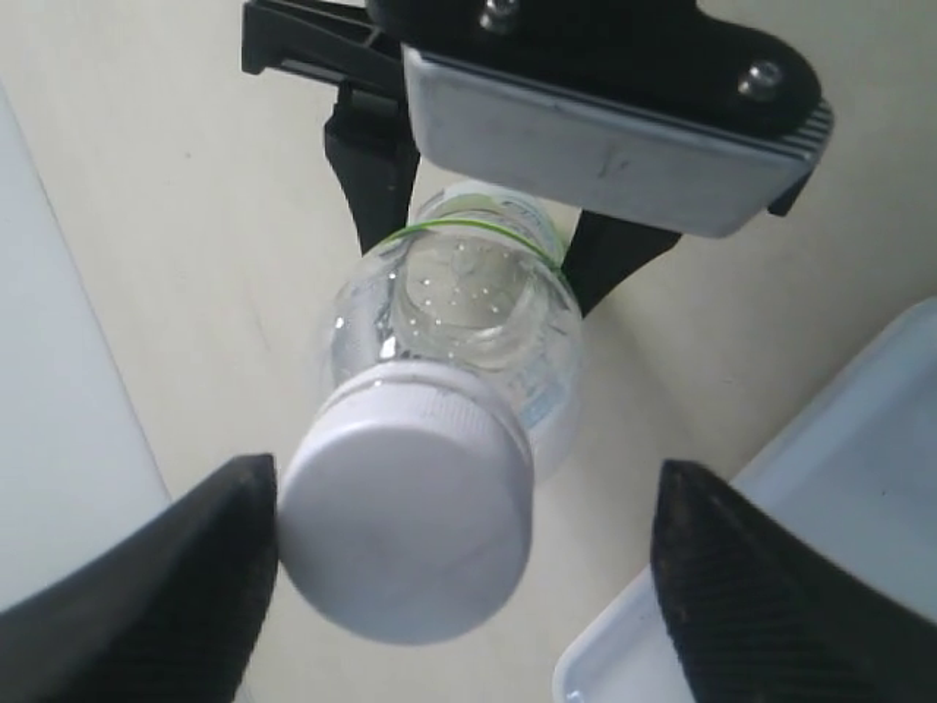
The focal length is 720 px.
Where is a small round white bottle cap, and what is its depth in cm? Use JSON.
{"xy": [407, 489], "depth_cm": 10.3}
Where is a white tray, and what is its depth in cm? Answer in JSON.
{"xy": [846, 476], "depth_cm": 27.0}
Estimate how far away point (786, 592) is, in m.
0.079
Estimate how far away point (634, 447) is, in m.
0.313
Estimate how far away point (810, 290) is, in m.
0.271
